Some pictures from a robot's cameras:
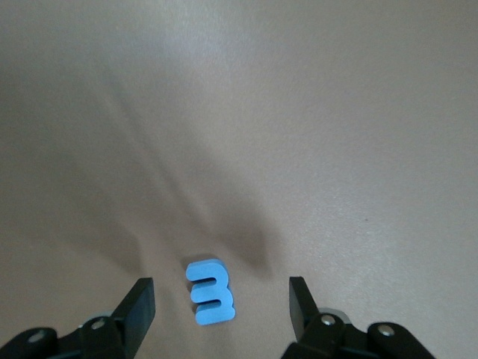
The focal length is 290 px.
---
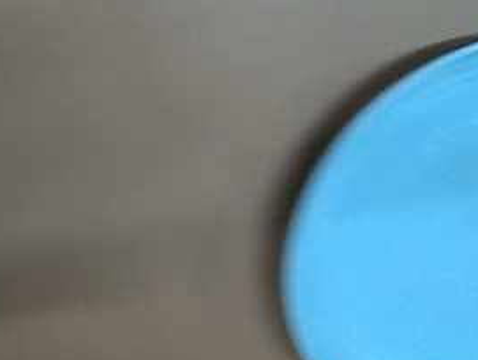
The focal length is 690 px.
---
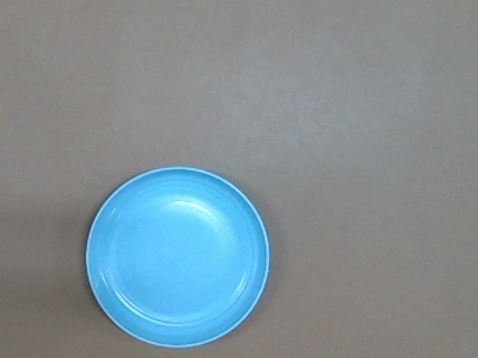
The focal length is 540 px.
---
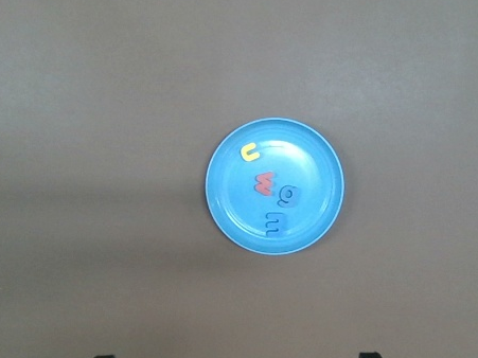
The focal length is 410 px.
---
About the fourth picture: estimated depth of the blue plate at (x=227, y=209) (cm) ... 60.6
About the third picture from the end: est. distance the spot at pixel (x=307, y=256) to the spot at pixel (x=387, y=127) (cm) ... 6.5
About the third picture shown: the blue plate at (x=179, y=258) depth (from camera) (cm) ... 59.0
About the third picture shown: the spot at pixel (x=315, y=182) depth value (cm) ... 60.7
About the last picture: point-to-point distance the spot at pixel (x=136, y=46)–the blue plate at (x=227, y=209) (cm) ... 26.6
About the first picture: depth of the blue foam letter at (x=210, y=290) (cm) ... 17.1
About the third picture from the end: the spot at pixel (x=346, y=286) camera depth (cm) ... 33.2
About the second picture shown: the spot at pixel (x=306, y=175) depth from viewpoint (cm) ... 32.0
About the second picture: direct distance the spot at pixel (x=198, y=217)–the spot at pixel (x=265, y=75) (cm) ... 7.0
